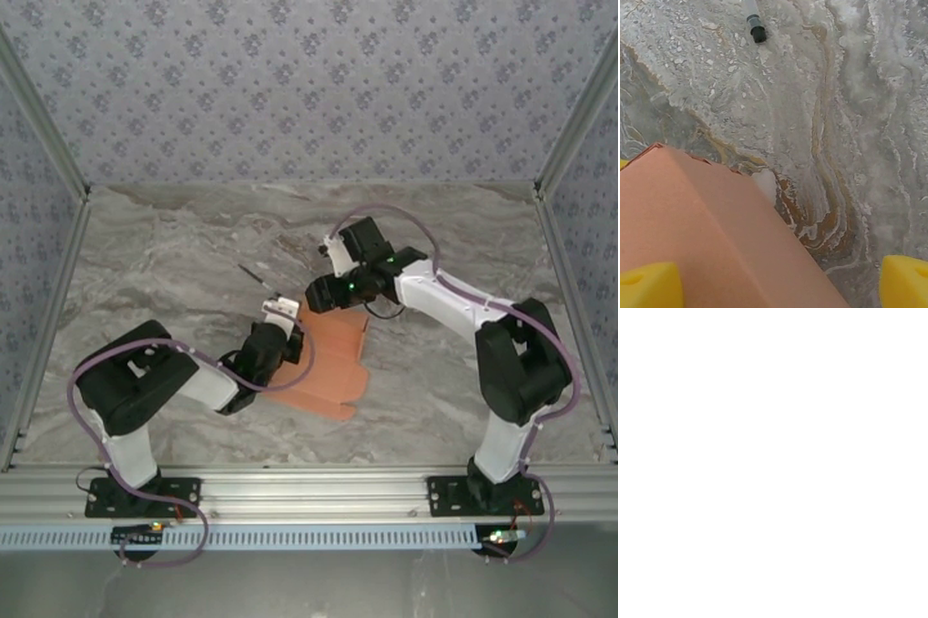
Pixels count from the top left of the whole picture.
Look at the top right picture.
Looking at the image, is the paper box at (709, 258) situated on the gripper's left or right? left
